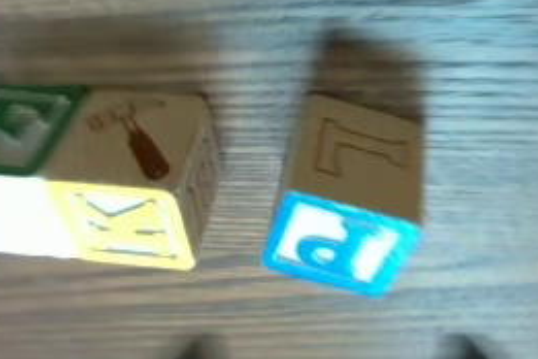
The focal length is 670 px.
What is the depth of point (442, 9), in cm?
13.5
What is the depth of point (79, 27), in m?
0.15
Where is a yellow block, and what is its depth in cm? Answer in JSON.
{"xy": [124, 219], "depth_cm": 14.8}
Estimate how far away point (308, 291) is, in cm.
21.7
